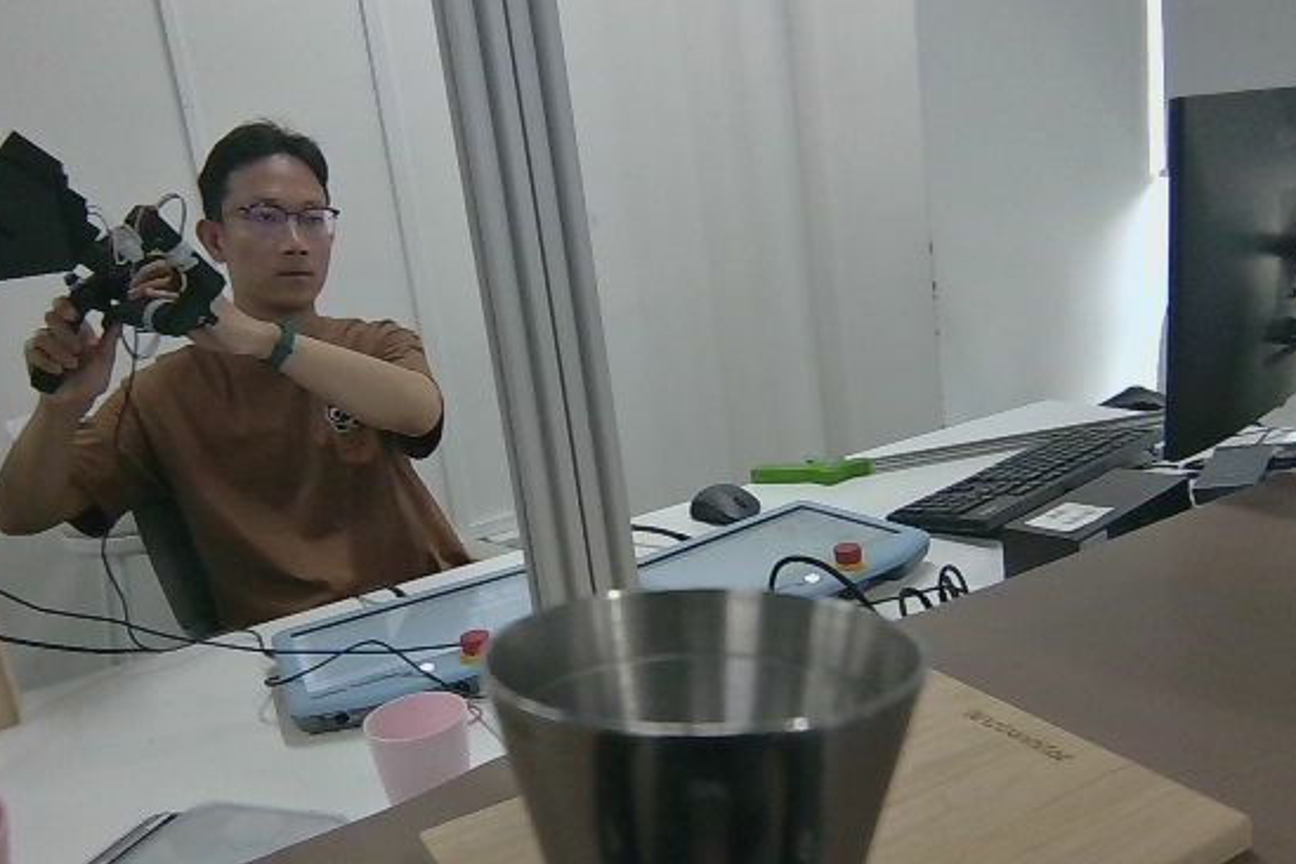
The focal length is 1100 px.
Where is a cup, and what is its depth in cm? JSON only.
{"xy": [419, 730], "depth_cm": 80.2}
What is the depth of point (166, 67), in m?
2.256
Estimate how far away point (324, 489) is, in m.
1.542
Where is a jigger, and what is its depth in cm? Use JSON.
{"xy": [702, 737], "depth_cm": 9.7}
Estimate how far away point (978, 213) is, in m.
2.464
